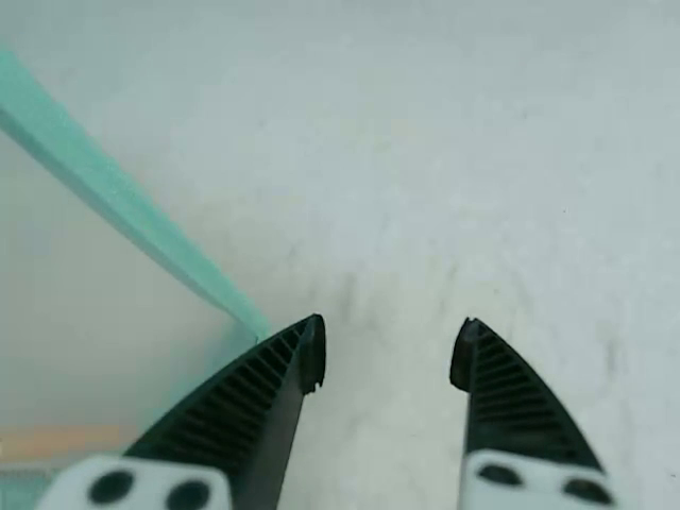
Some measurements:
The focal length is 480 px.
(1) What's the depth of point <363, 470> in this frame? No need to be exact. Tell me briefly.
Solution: Maybe 20 cm.
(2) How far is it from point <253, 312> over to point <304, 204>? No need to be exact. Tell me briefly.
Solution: 7 cm
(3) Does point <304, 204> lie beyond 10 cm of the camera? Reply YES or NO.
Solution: YES
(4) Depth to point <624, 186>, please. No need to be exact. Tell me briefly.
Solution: Approximately 24 cm.
